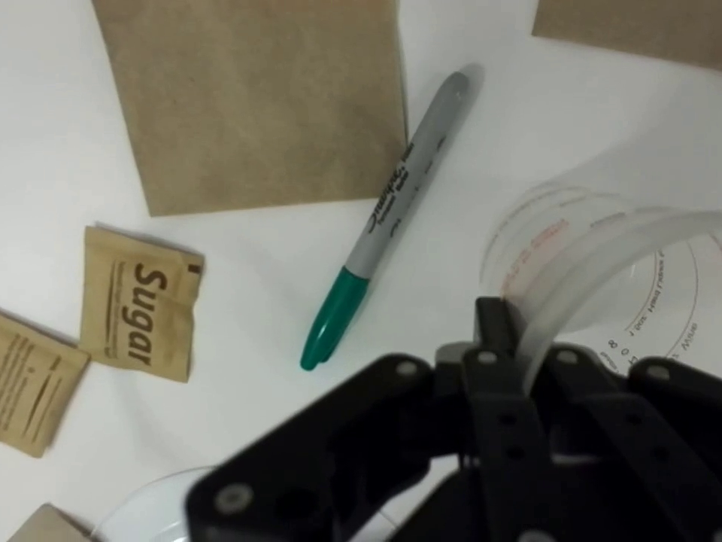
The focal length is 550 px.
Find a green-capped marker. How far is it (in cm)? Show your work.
Pixel: (393, 202)
Edge pixels: (305, 370), (467, 71)
Span in pixels = sqrt((467 - 305)**2 + (370 - 71)**2) = 340 px
True span ~ 13.7 cm
Distance = focal length * true span / span in pixels = 550 * 13.7 / 340 = 22.2 cm
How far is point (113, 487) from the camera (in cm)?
26.8
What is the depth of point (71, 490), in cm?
26.8
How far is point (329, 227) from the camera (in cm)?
22.5
